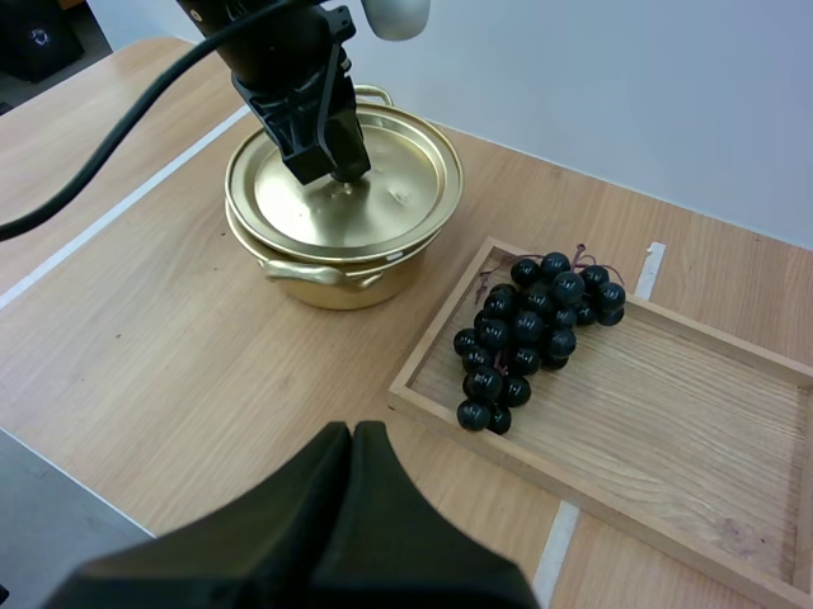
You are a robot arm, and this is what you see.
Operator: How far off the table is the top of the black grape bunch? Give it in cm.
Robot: 7.0 cm
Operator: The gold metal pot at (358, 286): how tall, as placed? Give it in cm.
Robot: 9.3 cm
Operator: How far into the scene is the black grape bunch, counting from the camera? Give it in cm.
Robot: 31.4 cm
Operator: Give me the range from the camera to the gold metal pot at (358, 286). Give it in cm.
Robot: 33.0 cm
